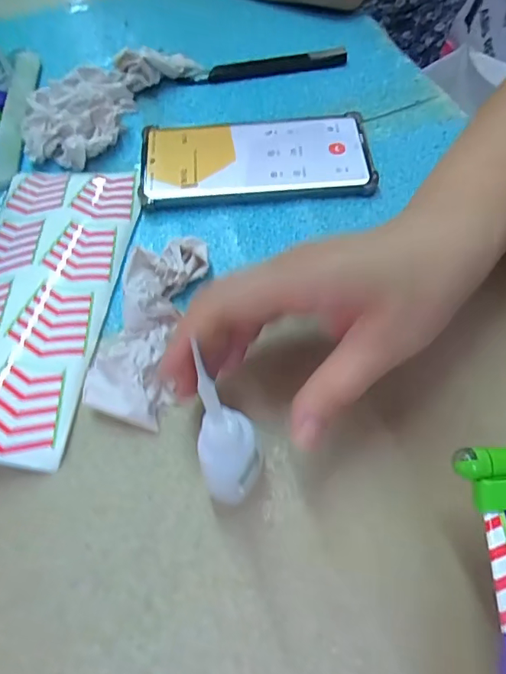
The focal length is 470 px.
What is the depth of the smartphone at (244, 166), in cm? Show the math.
Opposite edges: (141, 168), (370, 153)
True size across the line of sight ≈ 16.9 cm
Size in pixels = √((370 − 141)² + (168 − 153)²) = 229 px
Depth = focal length × true size ÷ size in pixels = 470 × 16.9 ÷ 229 = 34.7 cm
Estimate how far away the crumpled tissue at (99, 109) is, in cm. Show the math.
Opposite edges: (33, 162), (180, 53)
True size across the line of sight ≈ 15.1 cm
Size in pixels = √((180 − 33)² + (162 − 53)²) = 183 px
Depth = focal length × true size ÷ size in pixels = 470 × 15.1 ÷ 183 = 38.8 cm
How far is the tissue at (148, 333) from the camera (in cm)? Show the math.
Opposite edges: (182, 238), (117, 420)
True size across the line of sight ≈ 11.1 cm
Size in pixels = √((182 − 117)² + (420 − 238)²) = 193 px
Depth = focal length × true size ÷ size in pixels = 470 × 11.1 ÷ 193 = 27.0 cm
